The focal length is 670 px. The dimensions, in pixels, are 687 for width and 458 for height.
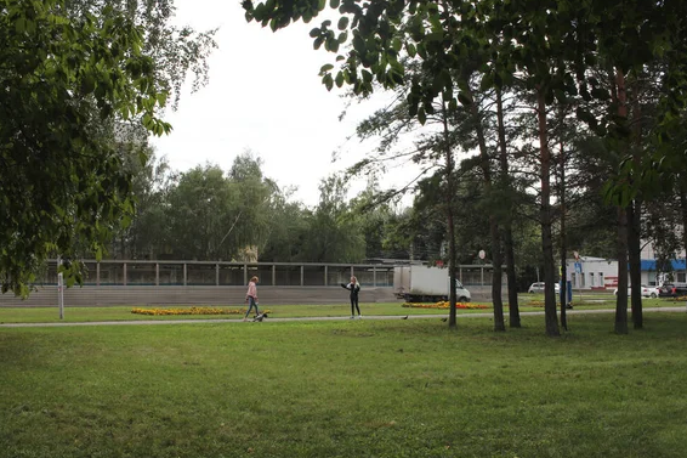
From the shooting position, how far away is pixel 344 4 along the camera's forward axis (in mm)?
4775

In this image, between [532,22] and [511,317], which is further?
[511,317]

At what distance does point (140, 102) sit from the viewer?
259 inches

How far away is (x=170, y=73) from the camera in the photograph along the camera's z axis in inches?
597

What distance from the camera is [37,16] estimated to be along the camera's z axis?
5278 mm

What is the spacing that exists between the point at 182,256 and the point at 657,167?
54.1 meters

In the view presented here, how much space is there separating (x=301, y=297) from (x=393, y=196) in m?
25.0

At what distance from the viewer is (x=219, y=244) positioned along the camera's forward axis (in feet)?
181

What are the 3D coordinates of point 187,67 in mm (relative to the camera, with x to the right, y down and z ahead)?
(-3615, -3742, 15486)

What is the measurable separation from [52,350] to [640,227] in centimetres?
1895

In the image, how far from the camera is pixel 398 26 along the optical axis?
20.4ft

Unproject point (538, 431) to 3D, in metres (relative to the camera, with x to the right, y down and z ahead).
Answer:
(2.18, 2.27, 7.45)

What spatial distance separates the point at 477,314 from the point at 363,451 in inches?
1005

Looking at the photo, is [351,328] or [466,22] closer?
[466,22]

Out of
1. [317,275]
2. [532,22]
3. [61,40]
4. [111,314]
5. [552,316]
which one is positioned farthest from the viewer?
[317,275]

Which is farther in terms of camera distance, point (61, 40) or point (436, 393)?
point (436, 393)

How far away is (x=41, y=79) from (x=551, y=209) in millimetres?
15588

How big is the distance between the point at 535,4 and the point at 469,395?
588 cm

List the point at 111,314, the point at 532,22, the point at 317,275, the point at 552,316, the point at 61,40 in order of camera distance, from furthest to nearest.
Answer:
the point at 317,275 > the point at 111,314 > the point at 552,316 > the point at 61,40 > the point at 532,22

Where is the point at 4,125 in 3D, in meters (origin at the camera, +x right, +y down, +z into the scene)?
(-2.69, -0.82, 5.32)

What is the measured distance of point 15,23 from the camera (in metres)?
4.81

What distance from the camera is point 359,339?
57.7 ft

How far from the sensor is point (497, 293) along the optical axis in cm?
2137
